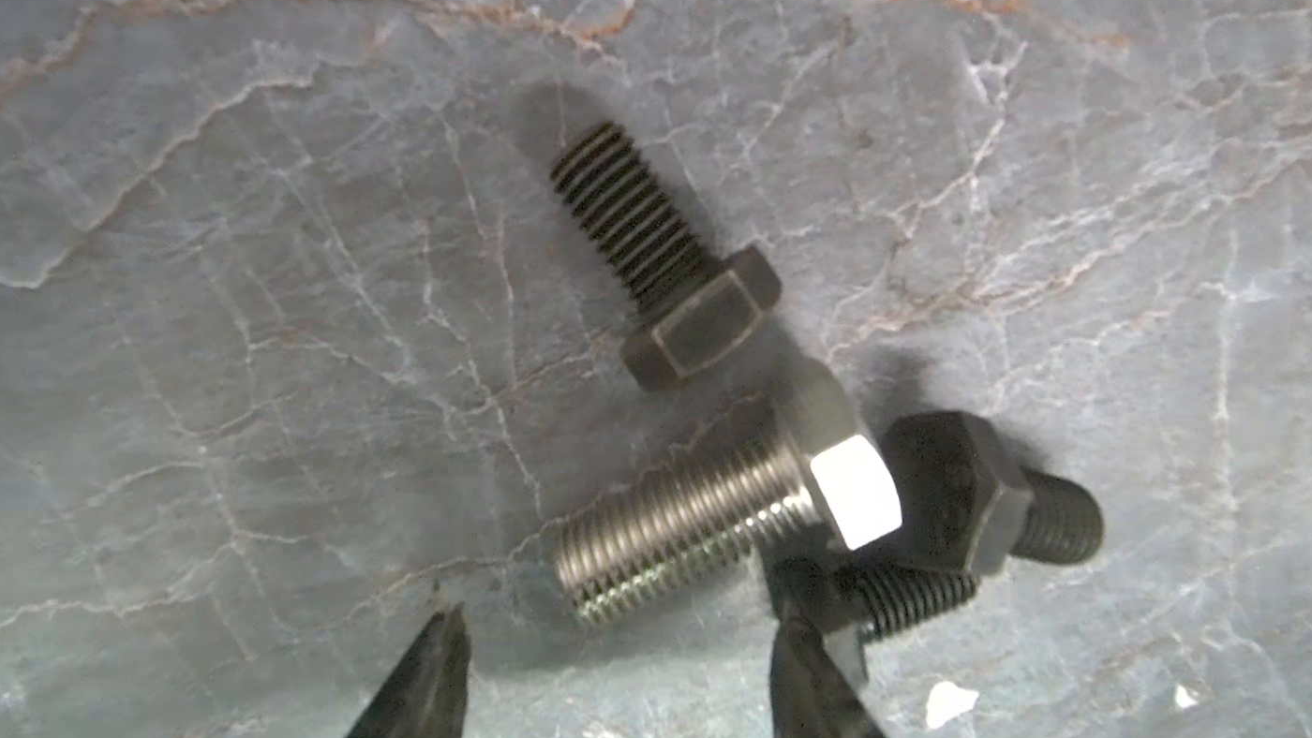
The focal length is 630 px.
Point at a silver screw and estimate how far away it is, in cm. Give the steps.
Location: (663, 533)
Edges: (589, 621), (866, 433)
Size in the image = sqrt((866 - 589)^2 + (621 - 433)^2) = 335 px
Real size: about 4.8 cm
Distance = focal length * real size / size in the image = 630 * 4.8 / 335 = 9.0 cm
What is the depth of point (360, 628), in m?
0.10
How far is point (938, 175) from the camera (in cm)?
9.7
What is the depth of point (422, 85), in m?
0.09
